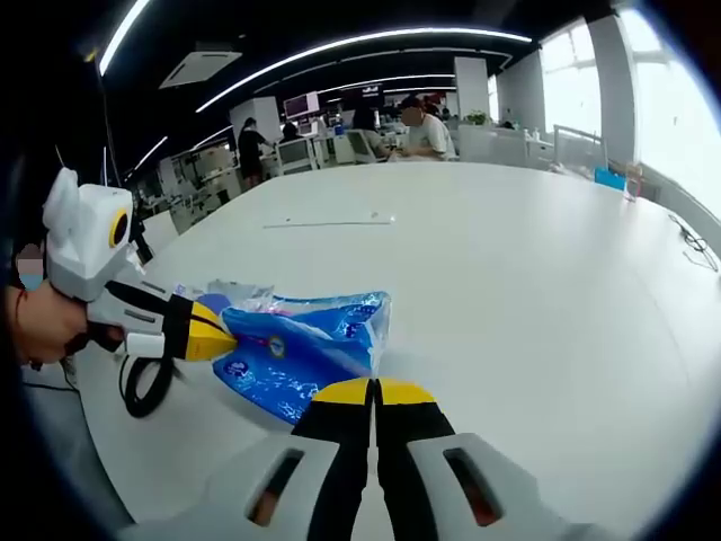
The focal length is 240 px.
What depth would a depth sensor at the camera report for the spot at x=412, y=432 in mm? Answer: 64
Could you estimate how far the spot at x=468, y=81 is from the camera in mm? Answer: 3587
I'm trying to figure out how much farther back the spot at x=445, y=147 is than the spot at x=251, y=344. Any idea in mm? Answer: 1602
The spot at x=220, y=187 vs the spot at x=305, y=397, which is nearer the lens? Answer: spot at x=305, y=397
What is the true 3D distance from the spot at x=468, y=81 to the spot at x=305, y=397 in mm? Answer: 5900
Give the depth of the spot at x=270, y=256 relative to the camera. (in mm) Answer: 374
